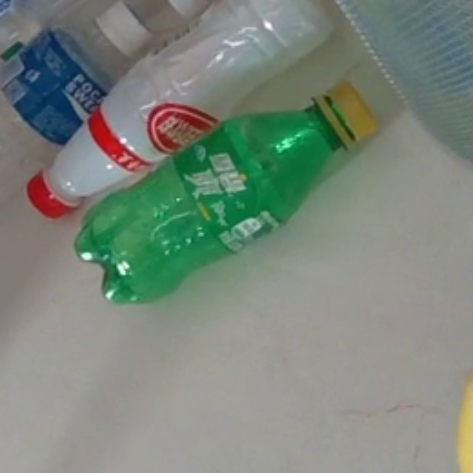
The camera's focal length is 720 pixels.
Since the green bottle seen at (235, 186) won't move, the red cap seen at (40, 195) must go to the right in the image to meet it.
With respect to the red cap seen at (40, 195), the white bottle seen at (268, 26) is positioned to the right in the frame.
